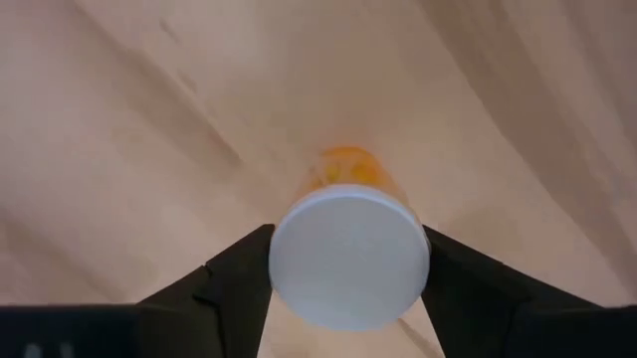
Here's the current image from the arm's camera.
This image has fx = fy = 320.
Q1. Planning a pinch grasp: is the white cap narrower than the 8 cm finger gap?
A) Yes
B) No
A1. A)

